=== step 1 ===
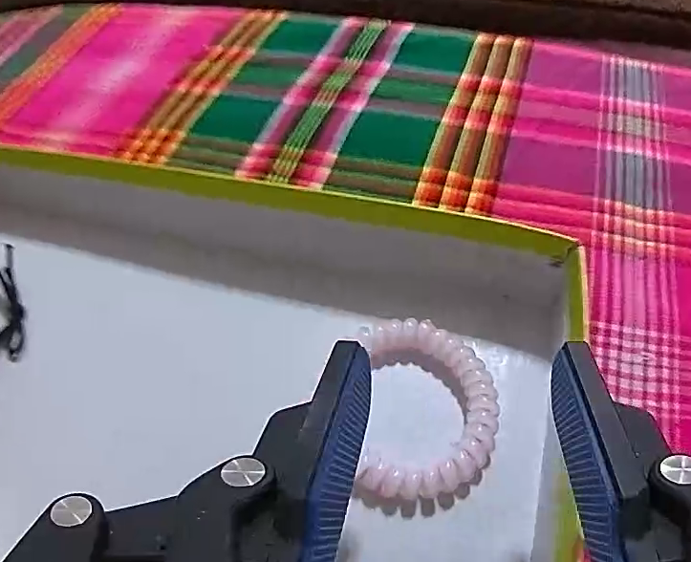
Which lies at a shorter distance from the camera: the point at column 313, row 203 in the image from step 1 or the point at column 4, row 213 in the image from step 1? the point at column 313, row 203 in the image from step 1
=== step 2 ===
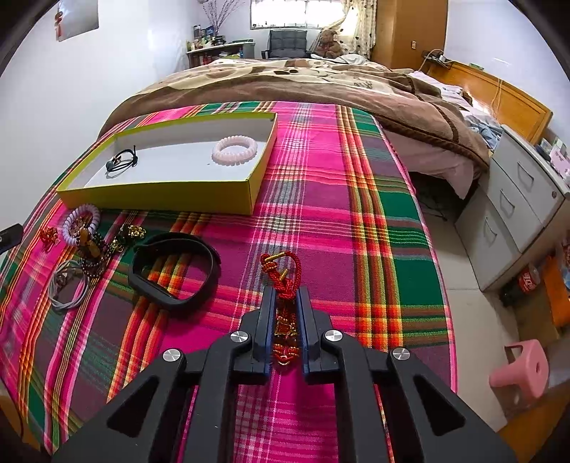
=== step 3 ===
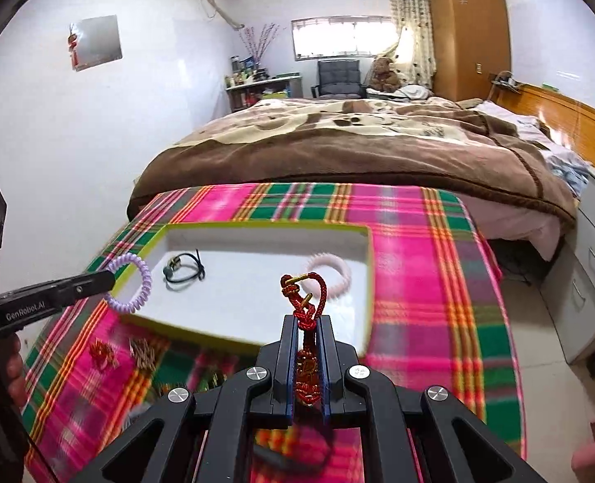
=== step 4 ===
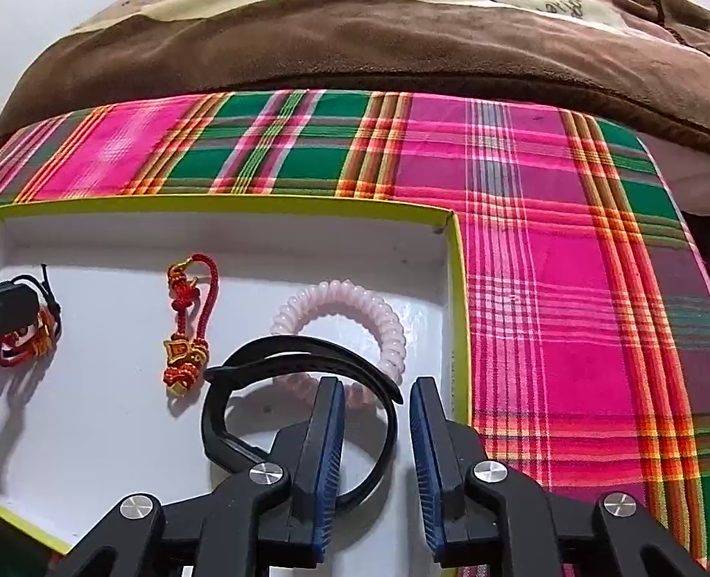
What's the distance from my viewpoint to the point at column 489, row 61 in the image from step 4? about 51.4 cm
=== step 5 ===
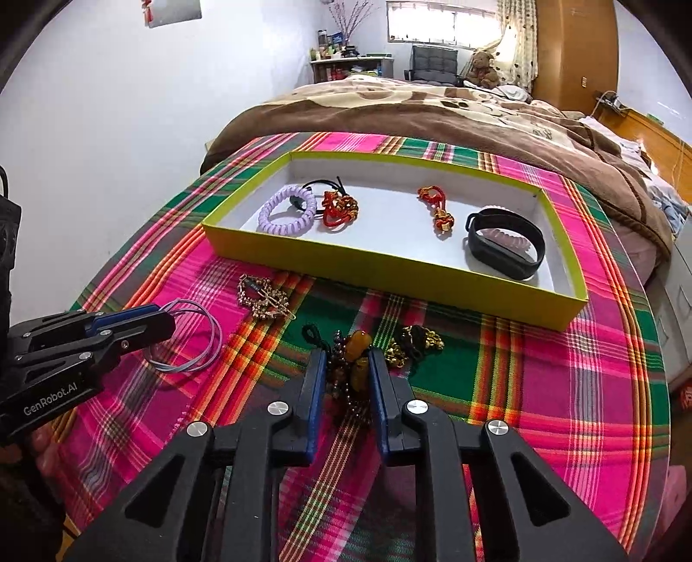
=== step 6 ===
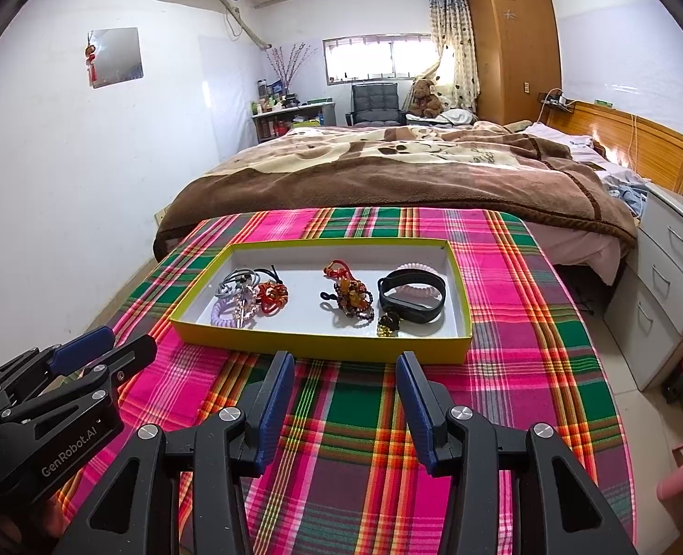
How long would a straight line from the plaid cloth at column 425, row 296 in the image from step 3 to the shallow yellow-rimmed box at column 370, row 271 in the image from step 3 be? about 6.4 cm
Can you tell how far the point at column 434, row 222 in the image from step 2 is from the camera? about 86.4 cm
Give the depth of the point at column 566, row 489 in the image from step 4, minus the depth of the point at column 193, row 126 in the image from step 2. -12.9 cm
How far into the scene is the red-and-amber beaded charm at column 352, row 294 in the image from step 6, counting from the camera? about 26.2 cm
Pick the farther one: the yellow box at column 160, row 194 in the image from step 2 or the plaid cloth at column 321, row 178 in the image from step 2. the plaid cloth
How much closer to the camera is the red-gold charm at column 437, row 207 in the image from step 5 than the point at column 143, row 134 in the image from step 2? 4.9 cm
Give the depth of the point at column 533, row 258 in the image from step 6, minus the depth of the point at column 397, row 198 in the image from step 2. 13.3 cm
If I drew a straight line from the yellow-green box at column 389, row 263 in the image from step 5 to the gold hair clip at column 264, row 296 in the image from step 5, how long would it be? about 8.5 cm
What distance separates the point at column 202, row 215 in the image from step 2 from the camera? about 17.2 cm
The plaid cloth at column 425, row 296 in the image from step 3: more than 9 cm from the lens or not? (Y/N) Y
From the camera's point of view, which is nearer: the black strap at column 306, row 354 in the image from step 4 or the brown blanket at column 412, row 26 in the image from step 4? the black strap
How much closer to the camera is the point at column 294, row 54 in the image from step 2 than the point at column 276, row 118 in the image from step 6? 64.5 cm
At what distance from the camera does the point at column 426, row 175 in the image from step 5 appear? about 24.1 cm
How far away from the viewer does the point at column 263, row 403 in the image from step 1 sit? about 17.6 cm
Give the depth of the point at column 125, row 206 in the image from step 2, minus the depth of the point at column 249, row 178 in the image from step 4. -6.8 cm
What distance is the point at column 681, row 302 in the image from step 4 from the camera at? about 16.8 cm
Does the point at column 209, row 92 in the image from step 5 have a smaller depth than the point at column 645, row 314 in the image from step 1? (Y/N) N
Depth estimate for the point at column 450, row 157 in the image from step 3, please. about 65.2 cm
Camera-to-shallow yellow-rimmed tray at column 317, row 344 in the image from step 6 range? about 22.1 cm
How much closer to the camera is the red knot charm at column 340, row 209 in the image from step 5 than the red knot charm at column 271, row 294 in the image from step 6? 8.1 cm
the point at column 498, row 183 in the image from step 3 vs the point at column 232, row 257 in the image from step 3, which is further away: the point at column 498, row 183 in the image from step 3
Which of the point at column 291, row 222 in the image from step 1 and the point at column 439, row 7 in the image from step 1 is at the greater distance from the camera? the point at column 439, row 7 in the image from step 1
